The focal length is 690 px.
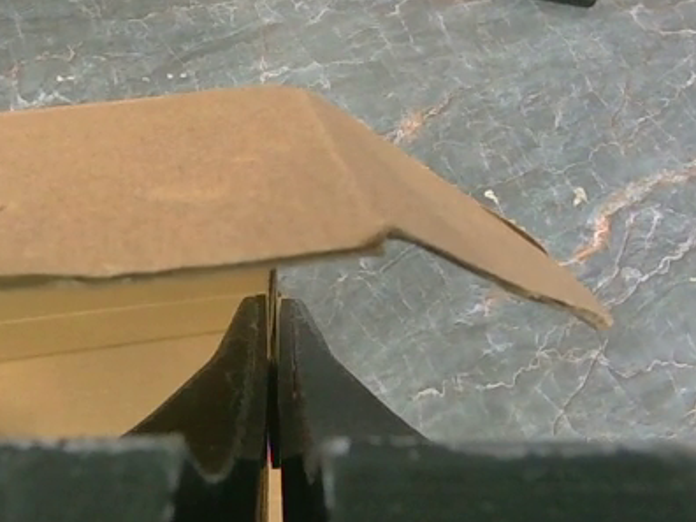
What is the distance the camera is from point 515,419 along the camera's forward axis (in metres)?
0.339

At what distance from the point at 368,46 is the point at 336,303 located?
0.149 metres

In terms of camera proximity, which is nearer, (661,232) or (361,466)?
(361,466)

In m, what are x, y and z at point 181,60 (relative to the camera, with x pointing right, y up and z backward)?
(-0.092, 0.112, -0.370)

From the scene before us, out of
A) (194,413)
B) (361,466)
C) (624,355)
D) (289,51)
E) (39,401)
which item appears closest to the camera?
(361,466)

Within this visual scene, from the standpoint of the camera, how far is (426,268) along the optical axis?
1.162 ft

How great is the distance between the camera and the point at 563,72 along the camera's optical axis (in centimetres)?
39.4

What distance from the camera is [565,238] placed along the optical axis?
1.203 ft

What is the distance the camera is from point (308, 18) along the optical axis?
1.266 feet

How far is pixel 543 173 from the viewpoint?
37.6cm

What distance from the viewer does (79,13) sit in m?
0.371

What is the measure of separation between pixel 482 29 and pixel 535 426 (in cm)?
21.9

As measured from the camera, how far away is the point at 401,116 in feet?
1.232

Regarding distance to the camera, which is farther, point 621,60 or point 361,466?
point 621,60

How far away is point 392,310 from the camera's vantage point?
34.6 cm

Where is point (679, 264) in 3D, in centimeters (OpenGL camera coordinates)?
(17.0, -0.1, -37.0)

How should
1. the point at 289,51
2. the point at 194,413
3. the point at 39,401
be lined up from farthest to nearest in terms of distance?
the point at 289,51 → the point at 39,401 → the point at 194,413

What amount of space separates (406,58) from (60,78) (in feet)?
0.633

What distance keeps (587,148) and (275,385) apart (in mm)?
325

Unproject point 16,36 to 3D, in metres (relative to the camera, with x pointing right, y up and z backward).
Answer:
(-0.186, 0.126, -0.363)

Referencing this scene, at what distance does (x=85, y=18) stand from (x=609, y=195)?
30.5 cm

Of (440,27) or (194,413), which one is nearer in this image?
(194,413)

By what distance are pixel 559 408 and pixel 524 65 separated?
0.187 m
